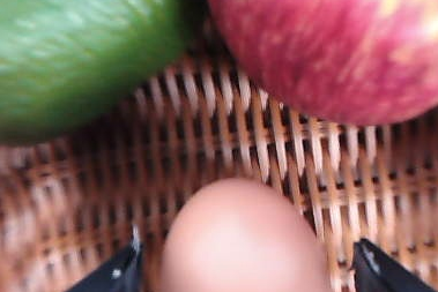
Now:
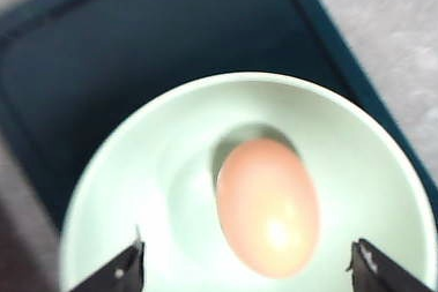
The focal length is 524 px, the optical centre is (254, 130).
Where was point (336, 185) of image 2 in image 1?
out of view
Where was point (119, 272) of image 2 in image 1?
on the gripper
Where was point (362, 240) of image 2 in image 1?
on the gripper
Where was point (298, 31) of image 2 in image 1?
out of view
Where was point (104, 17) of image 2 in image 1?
out of view
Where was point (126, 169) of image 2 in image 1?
out of view
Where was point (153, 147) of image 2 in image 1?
out of view
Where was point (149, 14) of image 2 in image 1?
out of view
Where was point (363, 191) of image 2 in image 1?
out of view
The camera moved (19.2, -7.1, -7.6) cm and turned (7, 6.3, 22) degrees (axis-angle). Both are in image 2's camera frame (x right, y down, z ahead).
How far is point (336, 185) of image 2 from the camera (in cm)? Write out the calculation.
Same point in image 1: out of view, so can't triangulate
Estimated depth ≈ 23.4 cm
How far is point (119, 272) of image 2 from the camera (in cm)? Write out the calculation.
Same point in image 1: it moves with the camera, so can't triangulate
Estimated depth ≈ 11.0 cm
